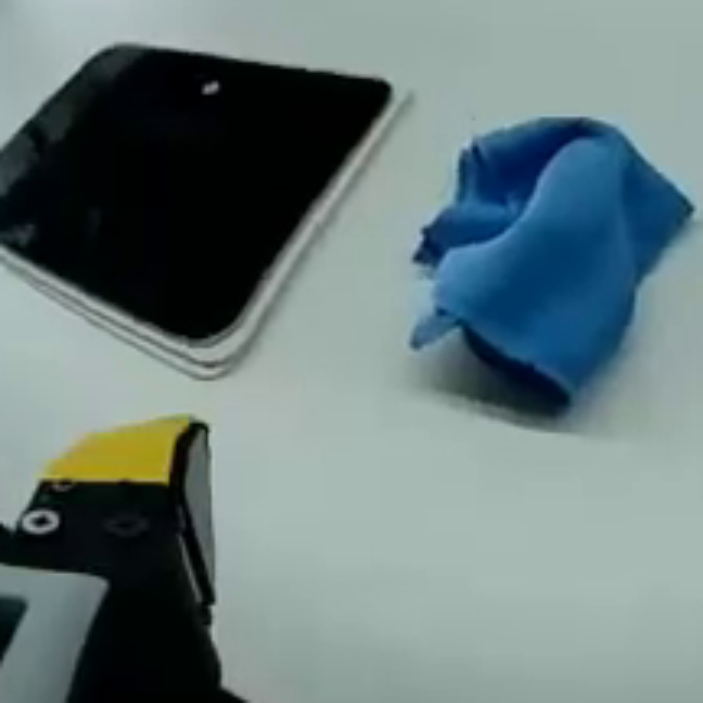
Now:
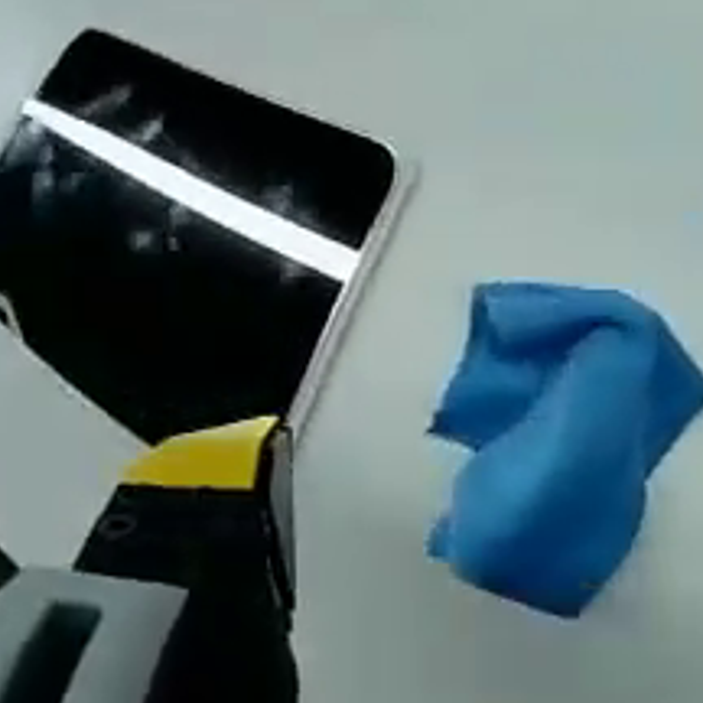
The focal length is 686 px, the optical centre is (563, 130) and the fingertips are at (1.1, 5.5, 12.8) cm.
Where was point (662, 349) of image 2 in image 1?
[631, 160]
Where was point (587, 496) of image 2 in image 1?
[569, 261]
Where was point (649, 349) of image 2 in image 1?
[618, 154]
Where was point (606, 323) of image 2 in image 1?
[577, 134]
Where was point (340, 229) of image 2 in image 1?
[335, 138]
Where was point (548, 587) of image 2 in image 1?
[532, 348]
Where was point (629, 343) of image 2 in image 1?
[599, 146]
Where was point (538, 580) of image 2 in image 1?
[521, 339]
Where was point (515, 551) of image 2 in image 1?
[497, 304]
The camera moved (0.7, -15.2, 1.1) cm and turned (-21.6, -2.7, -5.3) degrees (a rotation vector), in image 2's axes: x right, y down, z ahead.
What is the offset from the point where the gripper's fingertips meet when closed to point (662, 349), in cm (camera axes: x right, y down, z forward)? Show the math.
Match in image 1: (631, 160)
Lens distortion: small
With the camera's turn undone = (631, 160) rotated by (21.6, 2.7, 5.3) degrees = (678, -99)
Disparity in y = -99 - 349 = -448 px
Pixels from centre = -99 - 130 = -229 px
Depth = (focal length * move down - pixels from centre * move ahead) / disparity = (686 * (-15.2) - (-229) * 1.1) / (-448) = (-10427.2 - (-251.9)) / (-448) = -10175.3 / (-448) = 22.7 cm
Right of the camera: about 3.4 cm
Down from the camera: about 7.6 cm
Offset = (right, down, depth) - fingertips = (3.4, 7.6, 22.7) - (1.1, 5.5, 12.8) = (2.3, 2.1, 9.9) cm
Between the fingers? no
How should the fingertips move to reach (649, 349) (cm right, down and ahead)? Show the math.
Match in image 1: (618, 154)
Lens distortion: small
With the camera's turn undone = (618, 154) rotated by (21.6, 2.7, 5.3) degrees = (665, -107)
Disparity in y = -107 - 349 = -456 px
Pixels from centre = -107 - 130 = -237 px
Depth = (focal length * move down - pixels from centre * move ahead) / disparity = (686 * (-15.2) - (-237) * 1.1) / (-456) = (-10427.2 - (-260.7)) / (-456) = -10166.5 / (-456) = 22.3 cm
Right of the camera: about 2.9 cm
Down from the camera: about 7.5 cm
Offset = (right, down, depth) - fingertips = (2.9, 7.5, 22.3) - (1.1, 5.5, 12.8) = (1.8, 2.0, 9.5) cm
Between the fingers? no
